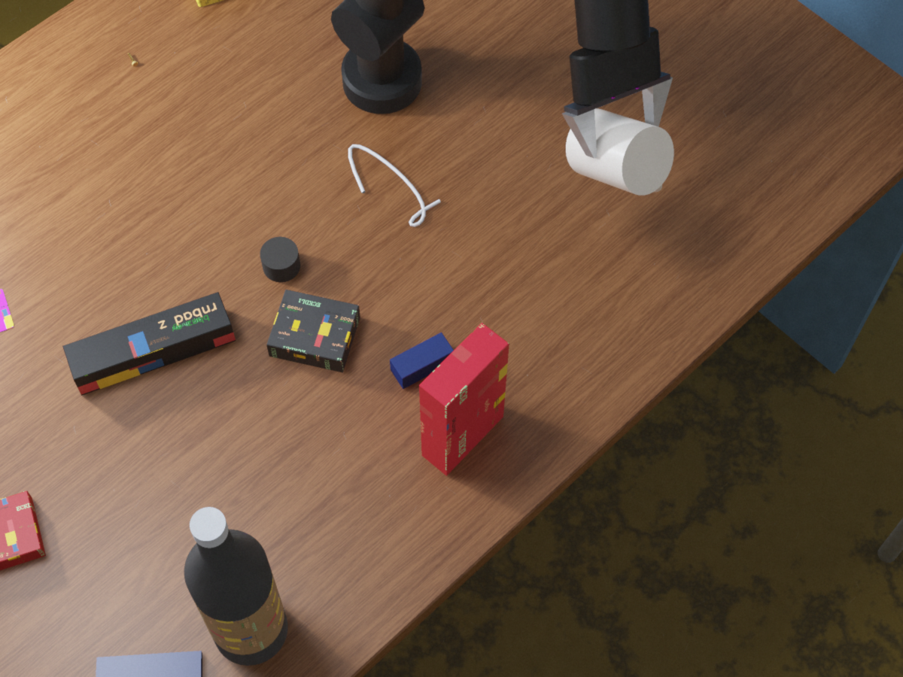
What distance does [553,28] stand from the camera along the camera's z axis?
1.851 m

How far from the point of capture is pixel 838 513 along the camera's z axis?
2.279 metres

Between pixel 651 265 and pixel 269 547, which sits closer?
pixel 269 547

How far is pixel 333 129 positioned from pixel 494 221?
0.768 ft

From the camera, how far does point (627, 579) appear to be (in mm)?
2228

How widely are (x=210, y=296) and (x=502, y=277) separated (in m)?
0.332

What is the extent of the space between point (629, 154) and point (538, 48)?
0.377 m

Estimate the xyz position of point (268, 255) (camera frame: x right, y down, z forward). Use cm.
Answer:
(-20.8, -9.4, 165.9)

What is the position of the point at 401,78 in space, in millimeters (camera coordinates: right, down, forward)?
(-61, -314, 1769)

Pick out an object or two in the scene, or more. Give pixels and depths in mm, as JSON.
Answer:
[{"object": "cap", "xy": [280, 259], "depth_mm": 1657}]

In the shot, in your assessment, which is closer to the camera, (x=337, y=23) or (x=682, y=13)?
(x=337, y=23)

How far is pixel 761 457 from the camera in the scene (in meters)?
2.322

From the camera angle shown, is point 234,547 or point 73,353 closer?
point 234,547

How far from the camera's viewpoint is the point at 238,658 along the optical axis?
1449 mm

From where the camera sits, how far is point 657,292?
167.1 cm

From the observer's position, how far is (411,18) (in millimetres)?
1686

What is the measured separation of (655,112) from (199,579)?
0.689m

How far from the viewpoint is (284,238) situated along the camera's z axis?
1669mm
